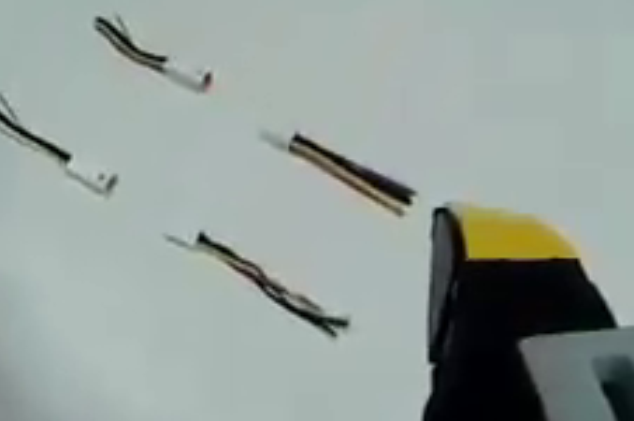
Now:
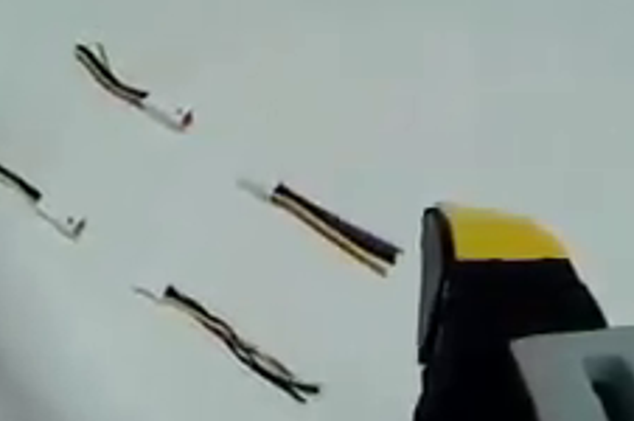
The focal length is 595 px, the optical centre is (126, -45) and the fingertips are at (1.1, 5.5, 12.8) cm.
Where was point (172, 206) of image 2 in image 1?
[197, 160]
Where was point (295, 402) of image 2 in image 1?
[326, 336]
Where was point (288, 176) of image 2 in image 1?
[304, 128]
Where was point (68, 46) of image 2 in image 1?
[87, 20]
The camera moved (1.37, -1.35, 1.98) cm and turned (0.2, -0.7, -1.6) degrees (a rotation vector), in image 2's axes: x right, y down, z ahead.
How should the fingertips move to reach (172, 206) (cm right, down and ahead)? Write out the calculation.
Same point in image 1: (197, 160)
Lens distortion: too large to triangulate
Depth by eye ≈ 25.9 cm
Right of the camera ≈ 2.2 cm
Down from the camera ≈ 11.7 cm
Offset = (right, down, depth) - fingertips = (2.2, 11.7, 25.9) - (1.1, 5.5, 12.8) = (1.1, 6.2, 13.1) cm
If I closed now, would that point be between the fingertips? no
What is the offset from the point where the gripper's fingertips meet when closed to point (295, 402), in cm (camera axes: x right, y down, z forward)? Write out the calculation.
Same point in image 1: (326, 336)
Lens distortion: too large to triangulate
Depth by eye ≈ 17.2 cm
Right of the camera ≈ 6.5 cm
Down from the camera ≈ 17.0 cm
Offset = (right, down, depth) - fingertips = (6.5, 17.0, 17.2) - (1.1, 5.5, 12.8) = (5.4, 11.5, 4.4) cm
If I closed now, would that point be between the fingertips? no
